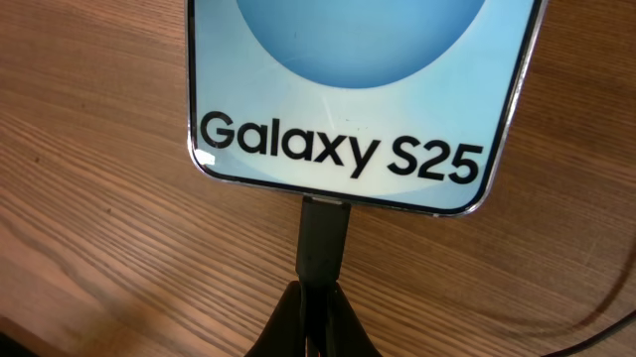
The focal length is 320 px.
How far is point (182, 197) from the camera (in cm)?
28.8
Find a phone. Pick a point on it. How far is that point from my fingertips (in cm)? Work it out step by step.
Where the fingertips would meet: at (314, 296), depth ~ 9.5 cm
Phone: at (354, 92), depth ~ 6.8 cm
Forward = object depth - fingertip depth = 6.8 - 9.5 = -2.7 cm
Right of the fingertips ~ 0.9 cm
Down from the fingertips ~ -5.3 cm
Total distance = sqrt(forward**2 + right**2 + down**2) = sqrt((-2.7)**2 + 0.9**2 + (-5.3)**2) = 6.0 cm
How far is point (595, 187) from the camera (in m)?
0.210
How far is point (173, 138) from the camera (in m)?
0.289
